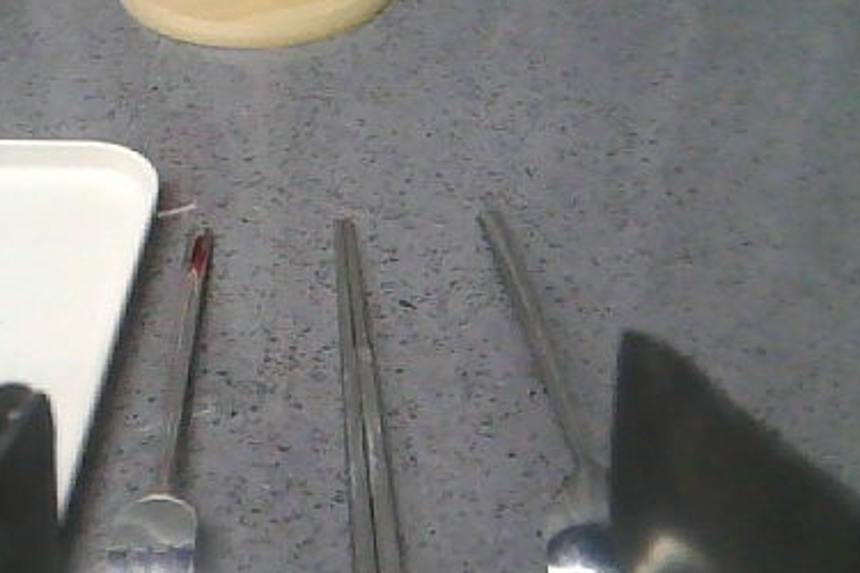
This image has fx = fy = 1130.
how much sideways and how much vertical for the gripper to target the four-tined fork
51 millimetres to the left, 140 millimetres down

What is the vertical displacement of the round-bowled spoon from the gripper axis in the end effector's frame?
147 millimetres down

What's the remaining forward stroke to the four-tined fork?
186 millimetres

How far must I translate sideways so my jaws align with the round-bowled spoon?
72 millimetres to the right

